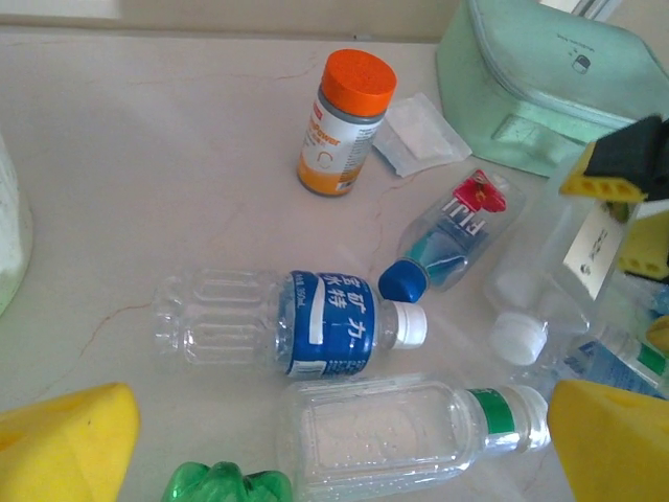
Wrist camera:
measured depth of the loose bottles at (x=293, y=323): 22.2 cm
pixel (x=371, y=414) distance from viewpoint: 21.1 cm
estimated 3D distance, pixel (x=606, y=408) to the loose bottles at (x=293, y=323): 16.5 cm
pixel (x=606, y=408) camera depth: 7.4 cm
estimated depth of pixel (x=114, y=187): 30.5 cm
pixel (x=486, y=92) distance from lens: 39.7 cm
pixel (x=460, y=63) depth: 44.7 cm
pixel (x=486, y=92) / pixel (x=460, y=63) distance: 7.2 cm
